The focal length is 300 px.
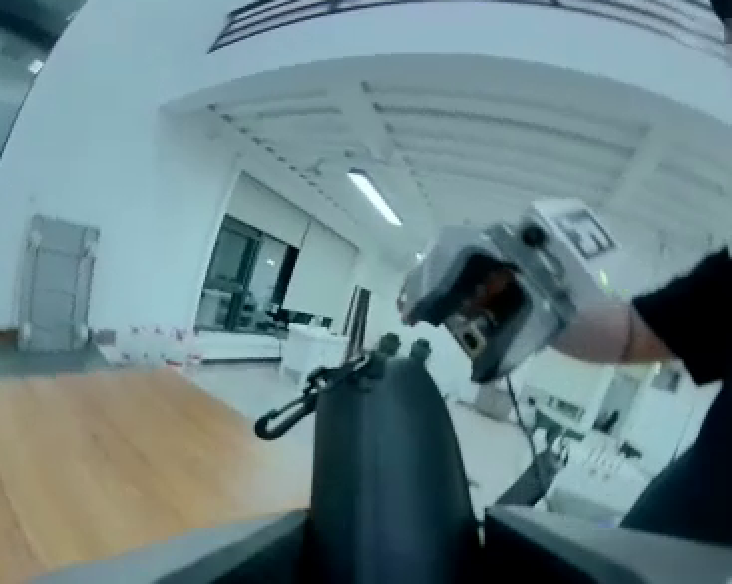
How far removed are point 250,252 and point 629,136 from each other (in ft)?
13.378

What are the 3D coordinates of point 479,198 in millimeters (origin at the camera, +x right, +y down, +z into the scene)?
(1046, -913, 2757)

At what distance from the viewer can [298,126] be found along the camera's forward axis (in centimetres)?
273.7

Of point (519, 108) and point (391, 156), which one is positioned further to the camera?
point (391, 156)

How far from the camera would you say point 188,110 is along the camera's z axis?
8.154 feet

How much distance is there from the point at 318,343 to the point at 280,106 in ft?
8.734

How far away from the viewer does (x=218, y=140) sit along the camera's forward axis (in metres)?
2.975

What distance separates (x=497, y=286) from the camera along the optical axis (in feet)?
0.714

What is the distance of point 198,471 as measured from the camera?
0.404m

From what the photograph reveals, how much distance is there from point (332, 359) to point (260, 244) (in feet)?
6.211

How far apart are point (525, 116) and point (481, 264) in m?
1.911

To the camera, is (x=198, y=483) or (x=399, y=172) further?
(x=399, y=172)

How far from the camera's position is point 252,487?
1.336 feet

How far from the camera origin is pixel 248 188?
3.661 metres

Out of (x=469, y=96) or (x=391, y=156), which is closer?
(x=469, y=96)

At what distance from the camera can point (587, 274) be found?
0.194m

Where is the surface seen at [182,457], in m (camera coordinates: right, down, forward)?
(-0.324, 0.267, 0.423)

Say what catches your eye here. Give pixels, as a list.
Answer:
- small black clip (296, 407)
